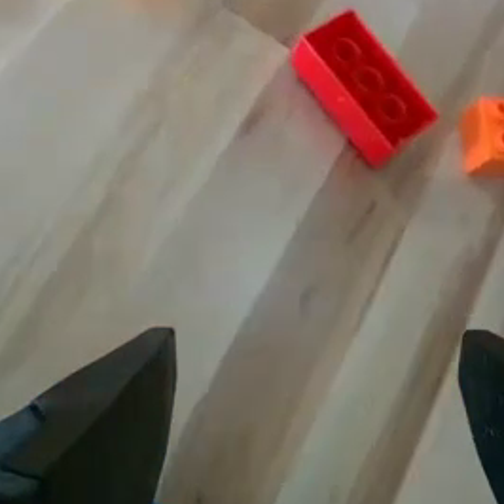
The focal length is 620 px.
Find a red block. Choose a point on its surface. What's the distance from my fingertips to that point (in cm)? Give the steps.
Where the fingertips would meet: pixel (329, 361), depth ≈ 11.0 cm
Red block: pixel (351, 74), depth ≈ 26.4 cm
Forward = object depth − fingertip depth = 26.4 − 11.0 = 15.4 cm
Right of the fingertips ≈ 2.4 cm
Down from the fingertips ≈ -9.6 cm
Straight-line distance = √(forward² + right² + down²) = √(15.4² + 2.4² + (-9.6)²) = 18.3 cm
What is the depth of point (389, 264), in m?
0.268
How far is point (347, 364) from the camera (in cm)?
25.0
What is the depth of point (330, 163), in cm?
27.4
